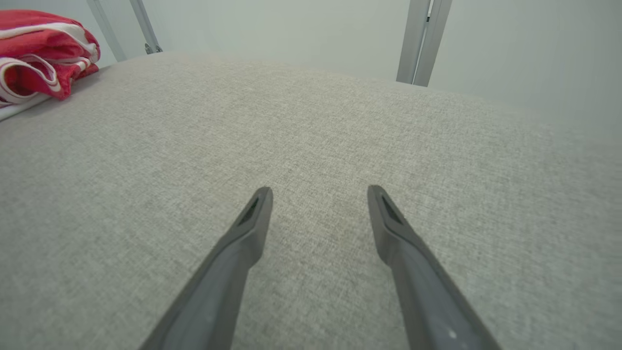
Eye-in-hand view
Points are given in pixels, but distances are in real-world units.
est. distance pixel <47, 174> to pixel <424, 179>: 243 millimetres
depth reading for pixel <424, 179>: 133 millimetres
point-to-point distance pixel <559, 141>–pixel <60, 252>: 304 millimetres
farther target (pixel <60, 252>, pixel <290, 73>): pixel <290, 73>
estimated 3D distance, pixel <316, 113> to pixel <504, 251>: 145 millimetres
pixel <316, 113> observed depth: 192 millimetres
